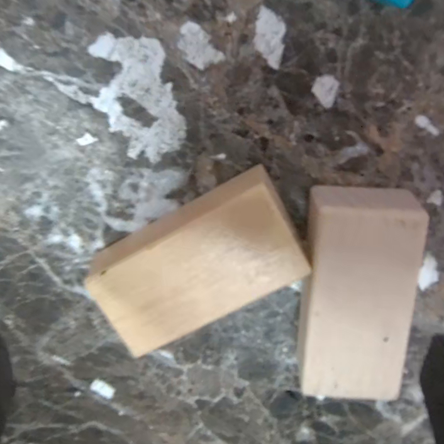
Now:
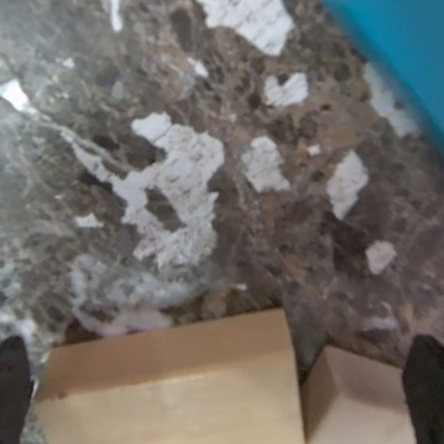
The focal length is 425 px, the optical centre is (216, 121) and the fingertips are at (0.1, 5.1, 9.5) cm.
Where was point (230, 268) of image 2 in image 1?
[205, 142]
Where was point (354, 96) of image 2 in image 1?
out of view
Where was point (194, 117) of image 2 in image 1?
[130, 27]
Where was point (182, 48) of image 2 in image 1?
out of view
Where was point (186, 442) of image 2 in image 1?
[207, 290]
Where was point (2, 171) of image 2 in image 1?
[15, 121]
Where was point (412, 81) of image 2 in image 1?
out of view
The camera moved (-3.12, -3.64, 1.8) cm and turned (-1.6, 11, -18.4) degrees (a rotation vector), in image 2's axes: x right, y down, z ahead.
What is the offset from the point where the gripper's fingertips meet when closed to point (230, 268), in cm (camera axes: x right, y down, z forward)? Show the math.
Match in image 1: (205, 142)
Lens distortion: small
Corrected for the turn = (205, 142) rotated by (1.6, -11, 18.4) degrees = (119, 113)
Parallax in y = 113 - 268 = -155 px
Pixels from centre = 113 - 121 = -8 px
Depth = (focal length × move down - pixels from centre × move ahead) / parallax = (425 × (-3.64) - (-8) × 1.8) / (-155) = (-1547 - (-14.4)) / (-155) = -1532.6 / (-155) = 9.9 cm
Right of the camera ≈ 0.3 cm
Down from the camera ≈ 3.2 cm
Offset = (right, down, depth) - fingertips = (0.3, 3.2, 9.9) - (0.1, 5.1, 9.5) = (0.2, -1.9, 0.4) cm
Is that point where the fingertips would close? maybe
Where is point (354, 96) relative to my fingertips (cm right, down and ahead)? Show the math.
Match in image 1: out of view, so can't triangulate
Estimated depth ≈ 9.3 cm
Right of the camera = (x - centre x) × depth / focal length = (354 - 216) × 9.3 / 425 = 3.0 cm
Down from the camera = (y - centre y) × depth / focal length = (96 - 121) × 9.3 / 425 = -0.5 cm
Offset = (right, down, depth) - fingertips = (3.0, -0.5, 9.3) - (0.1, 5.1, 9.5) = (2.9, -5.6, -0.2) cm
Is that point where the fingertips would close? no
